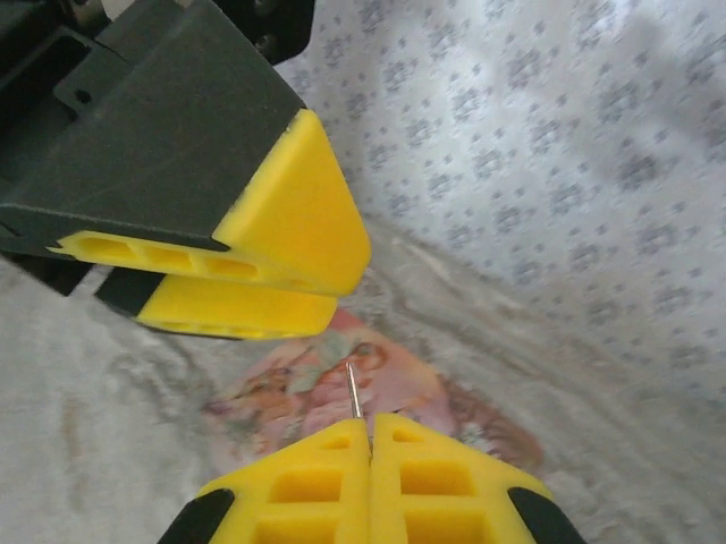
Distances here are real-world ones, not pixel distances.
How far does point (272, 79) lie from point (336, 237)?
3.5 cm

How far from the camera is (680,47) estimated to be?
45.5cm

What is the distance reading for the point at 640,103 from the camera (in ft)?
1.62

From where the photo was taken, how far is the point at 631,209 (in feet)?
1.80

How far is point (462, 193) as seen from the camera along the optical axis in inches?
26.37

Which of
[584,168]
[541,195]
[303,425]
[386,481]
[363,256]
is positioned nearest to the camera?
[386,481]

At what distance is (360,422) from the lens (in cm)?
8.8

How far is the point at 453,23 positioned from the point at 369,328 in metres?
0.41

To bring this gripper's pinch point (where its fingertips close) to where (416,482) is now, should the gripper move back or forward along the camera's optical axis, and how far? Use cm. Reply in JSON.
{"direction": "back", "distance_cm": 2.1}

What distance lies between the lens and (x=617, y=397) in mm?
555

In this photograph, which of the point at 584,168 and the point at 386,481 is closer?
the point at 386,481

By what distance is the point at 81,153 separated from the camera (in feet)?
0.25

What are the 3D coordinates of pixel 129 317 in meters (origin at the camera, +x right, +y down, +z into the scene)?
(-0.077, 0.015, 0.145)

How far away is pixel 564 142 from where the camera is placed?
0.56 metres

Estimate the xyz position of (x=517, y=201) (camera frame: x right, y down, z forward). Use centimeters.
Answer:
(21.7, -10.1, 62.6)

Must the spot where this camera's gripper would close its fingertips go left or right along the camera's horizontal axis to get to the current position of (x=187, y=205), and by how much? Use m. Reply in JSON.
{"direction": "left", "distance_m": 0.033}

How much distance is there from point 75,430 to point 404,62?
1.962 feet

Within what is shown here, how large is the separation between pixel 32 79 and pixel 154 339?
462mm

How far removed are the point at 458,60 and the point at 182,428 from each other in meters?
0.55

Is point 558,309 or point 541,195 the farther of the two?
point 558,309

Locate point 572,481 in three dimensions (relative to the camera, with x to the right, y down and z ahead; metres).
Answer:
(0.216, 0.218, 0.457)

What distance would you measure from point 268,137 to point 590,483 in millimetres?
514

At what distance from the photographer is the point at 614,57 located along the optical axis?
1.606 feet

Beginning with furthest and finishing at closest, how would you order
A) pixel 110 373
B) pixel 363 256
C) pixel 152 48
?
pixel 110 373 > pixel 363 256 > pixel 152 48

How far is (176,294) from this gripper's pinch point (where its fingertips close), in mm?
87

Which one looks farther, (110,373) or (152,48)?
(110,373)

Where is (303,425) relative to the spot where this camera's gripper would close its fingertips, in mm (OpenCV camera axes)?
(-51, 91, 270)
